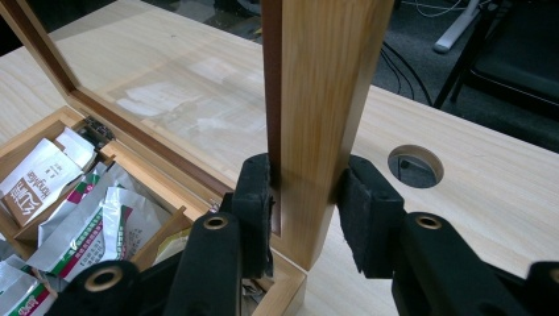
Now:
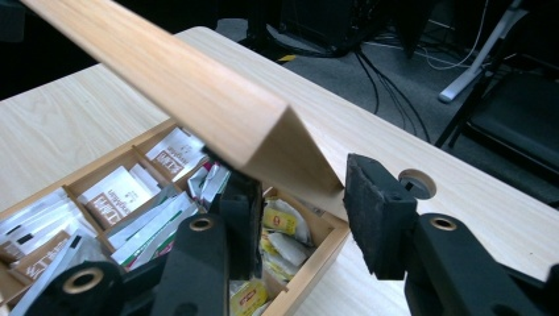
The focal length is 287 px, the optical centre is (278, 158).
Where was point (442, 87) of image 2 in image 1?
[437, 36]
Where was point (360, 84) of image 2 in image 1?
hidden
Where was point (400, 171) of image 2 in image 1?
[391, 150]
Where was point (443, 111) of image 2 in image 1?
[441, 62]
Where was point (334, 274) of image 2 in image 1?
out of view
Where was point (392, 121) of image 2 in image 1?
[385, 82]
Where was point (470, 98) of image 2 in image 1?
[470, 42]
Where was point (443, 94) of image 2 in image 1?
[439, 43]
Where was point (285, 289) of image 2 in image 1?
out of view
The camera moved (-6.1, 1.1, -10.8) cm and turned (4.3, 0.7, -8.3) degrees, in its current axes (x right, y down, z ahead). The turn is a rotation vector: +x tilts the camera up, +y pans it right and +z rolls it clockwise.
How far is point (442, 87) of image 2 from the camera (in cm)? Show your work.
Same point in image 1: (437, 36)
Lens distortion: small
Without the rotation = (437, 36) rotated by (-4.3, -0.7, 8.3) degrees = (442, 84)
Shift in y = 84 − 87 = -3 px, too small to triangulate
Estimated depth ≈ 164.4 cm
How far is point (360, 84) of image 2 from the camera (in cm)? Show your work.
Same point in image 1: hidden, so can't triangulate
Estimated depth ≈ 161.4 cm
